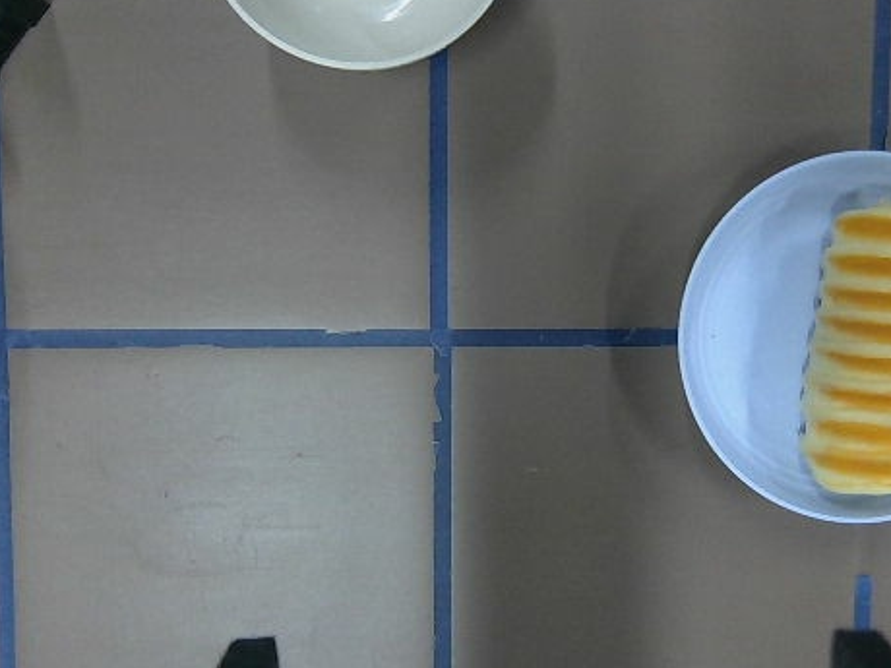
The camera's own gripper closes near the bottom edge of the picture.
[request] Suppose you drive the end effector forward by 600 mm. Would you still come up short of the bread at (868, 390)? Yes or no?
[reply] no
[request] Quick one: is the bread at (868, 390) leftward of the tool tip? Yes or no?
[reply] no
